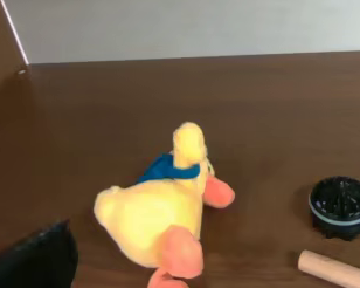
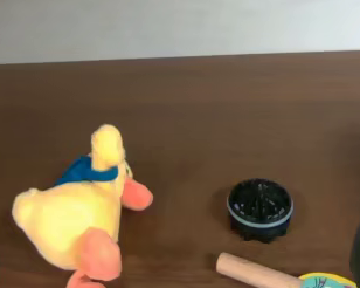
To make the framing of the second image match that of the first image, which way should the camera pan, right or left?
Left.
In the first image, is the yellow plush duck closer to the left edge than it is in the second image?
No.
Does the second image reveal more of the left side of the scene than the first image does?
No.
